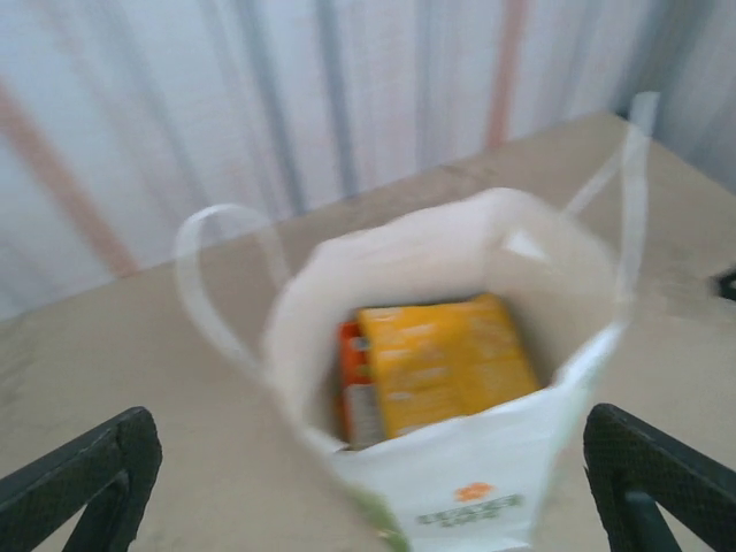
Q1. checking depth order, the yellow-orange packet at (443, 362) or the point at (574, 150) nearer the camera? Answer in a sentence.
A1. Of the yellow-orange packet at (443, 362) and the point at (574, 150), nearest the camera position is the yellow-orange packet at (443, 362).

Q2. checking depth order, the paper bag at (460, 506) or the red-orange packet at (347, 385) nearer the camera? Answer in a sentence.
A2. Of the paper bag at (460, 506) and the red-orange packet at (347, 385), nearest the camera position is the paper bag.

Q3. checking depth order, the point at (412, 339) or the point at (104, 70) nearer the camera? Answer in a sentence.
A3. Of the point at (412, 339) and the point at (104, 70), nearest the camera position is the point at (412, 339).

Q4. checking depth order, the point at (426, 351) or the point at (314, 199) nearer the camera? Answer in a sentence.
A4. Of the point at (426, 351) and the point at (314, 199), nearest the camera position is the point at (426, 351).

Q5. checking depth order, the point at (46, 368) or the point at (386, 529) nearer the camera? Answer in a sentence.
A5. Of the point at (46, 368) and the point at (386, 529), nearest the camera position is the point at (386, 529).

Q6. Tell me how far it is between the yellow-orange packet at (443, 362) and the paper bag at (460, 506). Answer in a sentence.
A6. The distance separating the yellow-orange packet at (443, 362) and the paper bag at (460, 506) is roughly 10.2 cm.

